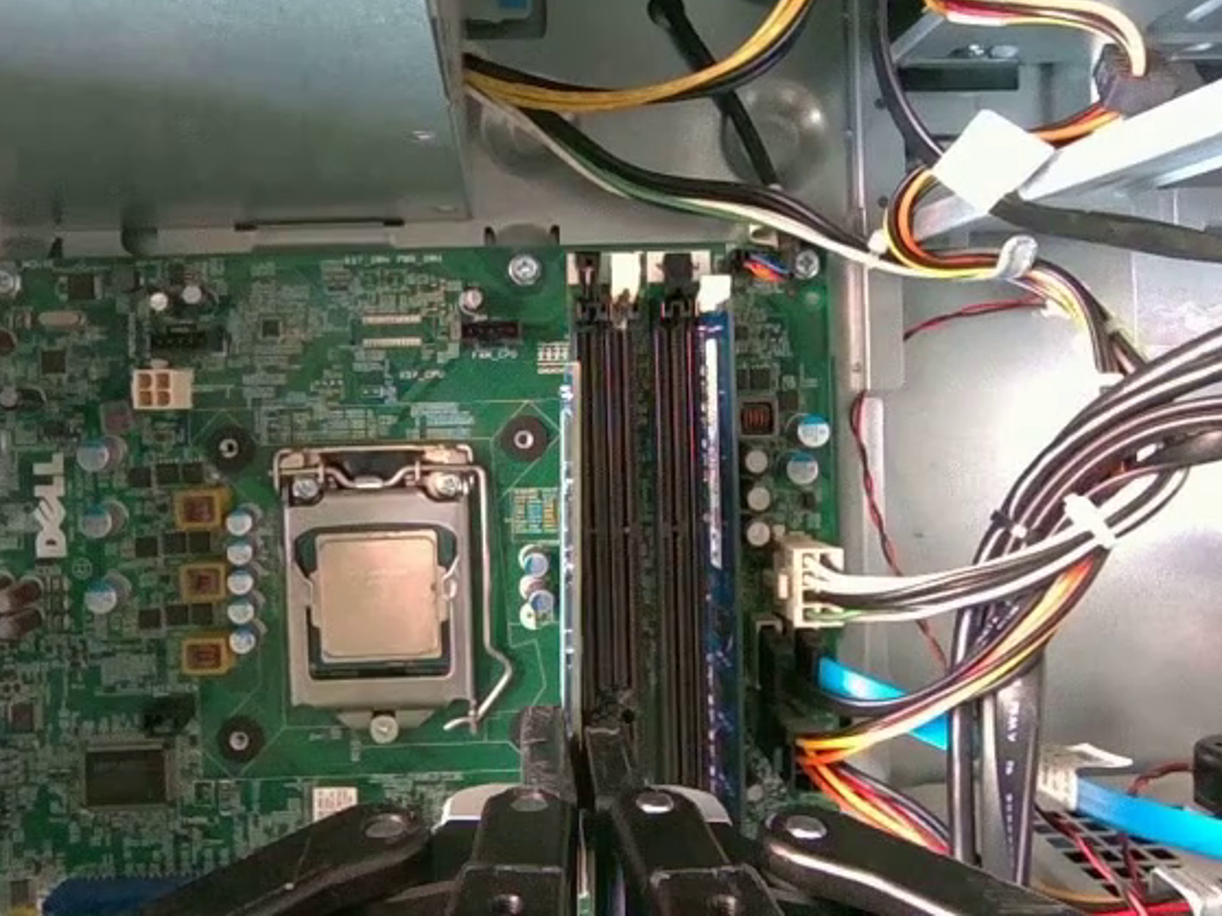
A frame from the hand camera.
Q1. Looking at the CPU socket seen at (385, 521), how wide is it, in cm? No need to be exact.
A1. approx. 5 centimetres

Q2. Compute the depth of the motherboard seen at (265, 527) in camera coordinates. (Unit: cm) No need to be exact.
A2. approx. 22 centimetres

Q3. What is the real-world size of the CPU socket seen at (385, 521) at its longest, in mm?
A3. approx. 71 millimetres

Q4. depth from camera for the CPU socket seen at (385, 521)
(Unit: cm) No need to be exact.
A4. approx. 22 centimetres

